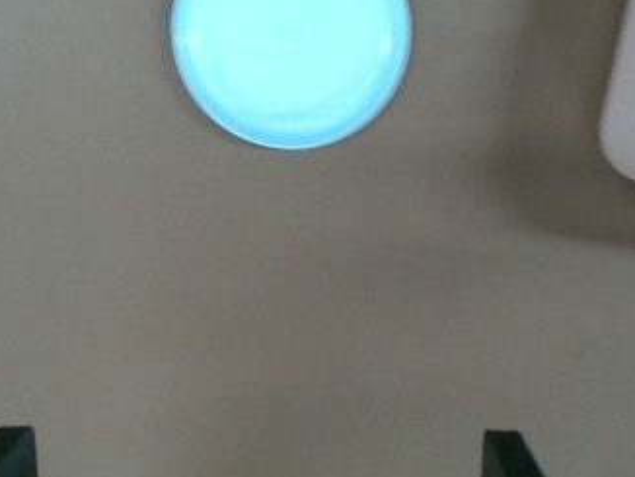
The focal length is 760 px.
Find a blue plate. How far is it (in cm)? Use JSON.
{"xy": [289, 22], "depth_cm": 60.9}
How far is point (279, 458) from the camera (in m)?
0.678
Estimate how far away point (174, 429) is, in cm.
66.3
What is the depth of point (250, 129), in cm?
61.3
